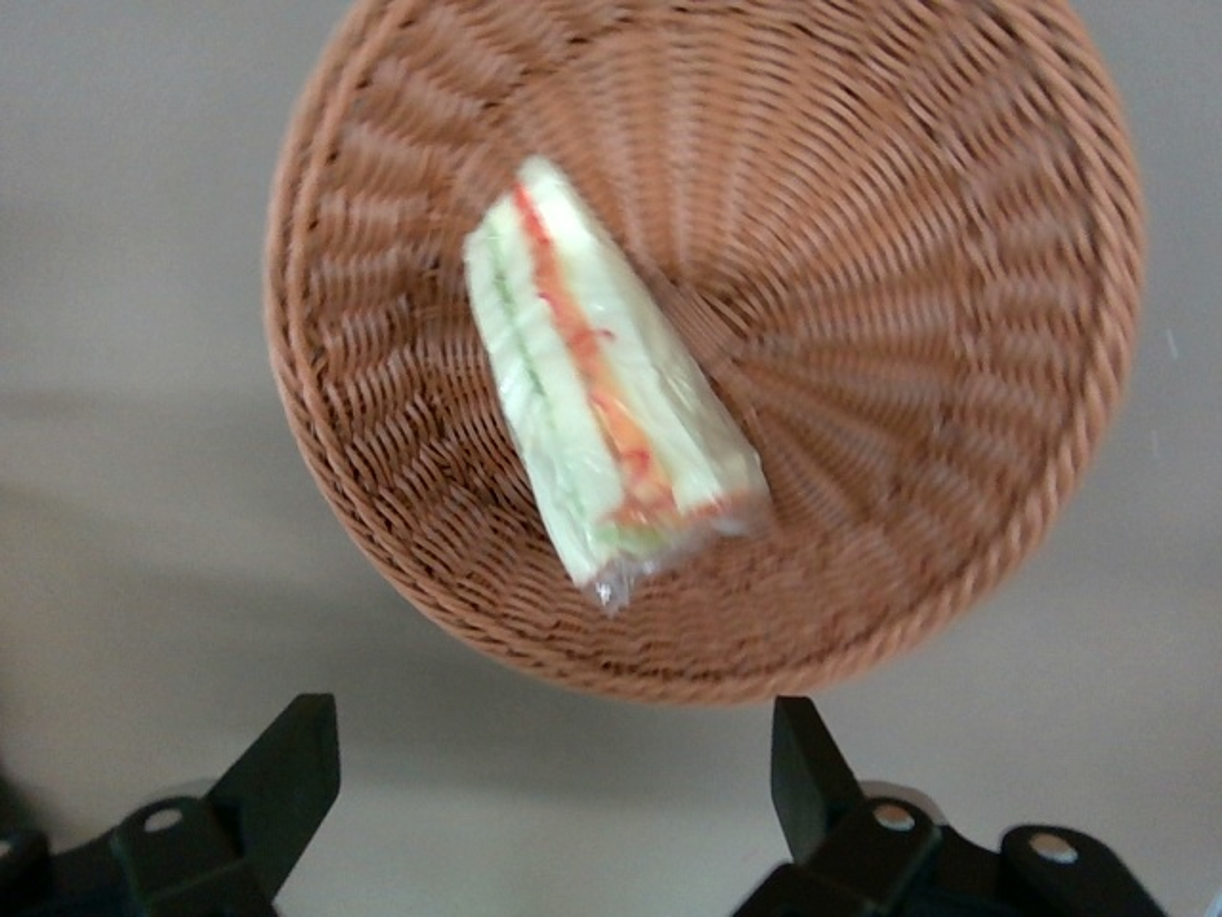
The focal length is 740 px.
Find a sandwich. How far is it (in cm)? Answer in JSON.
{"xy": [604, 432], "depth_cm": 20.5}
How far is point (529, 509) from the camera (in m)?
0.326
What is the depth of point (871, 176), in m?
0.264
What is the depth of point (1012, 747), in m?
0.376
